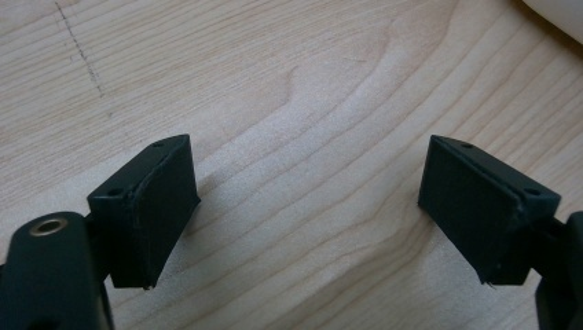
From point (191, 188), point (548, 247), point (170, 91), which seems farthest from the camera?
point (170, 91)

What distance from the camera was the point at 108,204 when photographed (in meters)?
0.063

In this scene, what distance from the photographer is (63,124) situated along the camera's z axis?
0.113 metres

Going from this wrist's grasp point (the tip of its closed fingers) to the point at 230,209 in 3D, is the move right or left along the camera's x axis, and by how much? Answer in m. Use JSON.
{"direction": "left", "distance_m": 0.026}

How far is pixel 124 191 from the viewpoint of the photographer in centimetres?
6.5

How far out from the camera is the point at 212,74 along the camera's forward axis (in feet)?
0.408

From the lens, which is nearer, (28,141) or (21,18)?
(28,141)

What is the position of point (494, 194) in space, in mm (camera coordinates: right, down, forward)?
(46, 7, 67)

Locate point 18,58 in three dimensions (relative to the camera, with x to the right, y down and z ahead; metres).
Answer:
(-0.115, -0.045, 0.125)

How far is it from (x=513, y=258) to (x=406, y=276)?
0.113ft

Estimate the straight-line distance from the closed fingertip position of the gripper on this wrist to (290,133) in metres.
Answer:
0.011

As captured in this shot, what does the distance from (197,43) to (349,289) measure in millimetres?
117

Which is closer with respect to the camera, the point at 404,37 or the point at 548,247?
the point at 548,247

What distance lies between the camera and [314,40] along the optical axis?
0.133m

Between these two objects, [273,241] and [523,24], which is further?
[523,24]

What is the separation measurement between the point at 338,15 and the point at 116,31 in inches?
4.00

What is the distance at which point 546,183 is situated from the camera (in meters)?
0.108

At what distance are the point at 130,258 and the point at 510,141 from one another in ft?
0.440

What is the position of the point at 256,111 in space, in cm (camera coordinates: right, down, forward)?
(-1.4, -2.2, 11.8)

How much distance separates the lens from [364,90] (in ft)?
0.403

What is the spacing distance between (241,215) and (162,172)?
33mm

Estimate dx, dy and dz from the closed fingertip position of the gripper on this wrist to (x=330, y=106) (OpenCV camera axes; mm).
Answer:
(11, -19, 12)

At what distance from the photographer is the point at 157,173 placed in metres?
0.074

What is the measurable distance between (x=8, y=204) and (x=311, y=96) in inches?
4.46

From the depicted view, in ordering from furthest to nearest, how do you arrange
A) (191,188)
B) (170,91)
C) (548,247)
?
1. (170,91)
2. (191,188)
3. (548,247)

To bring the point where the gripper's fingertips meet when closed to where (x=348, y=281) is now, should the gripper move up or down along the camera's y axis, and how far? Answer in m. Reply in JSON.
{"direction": "down", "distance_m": 0.041}

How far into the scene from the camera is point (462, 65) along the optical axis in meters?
0.129
